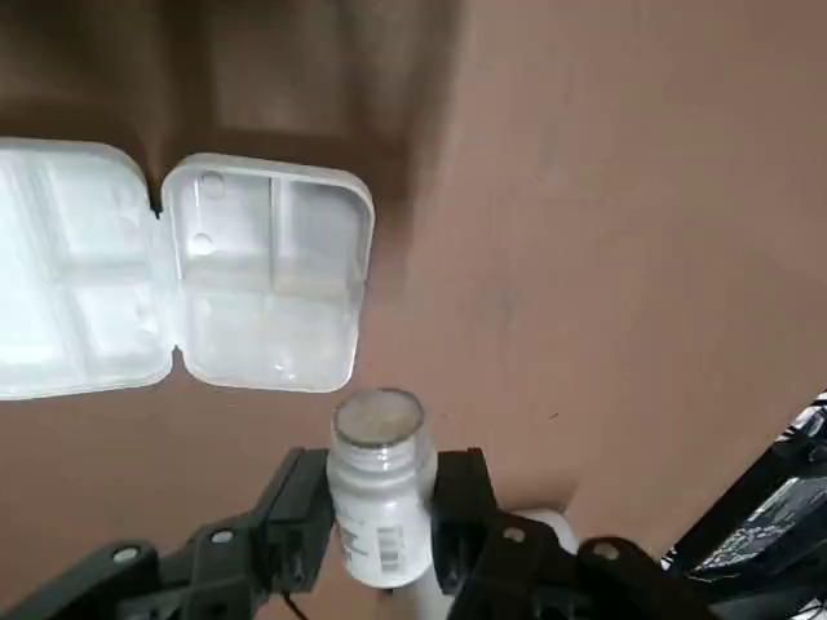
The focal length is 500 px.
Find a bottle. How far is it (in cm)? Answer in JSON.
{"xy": [376, 455], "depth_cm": 11.3}
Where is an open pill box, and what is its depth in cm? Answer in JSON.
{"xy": [266, 289], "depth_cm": 20.5}
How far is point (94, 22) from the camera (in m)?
0.151
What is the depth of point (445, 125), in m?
0.193
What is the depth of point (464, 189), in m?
0.213
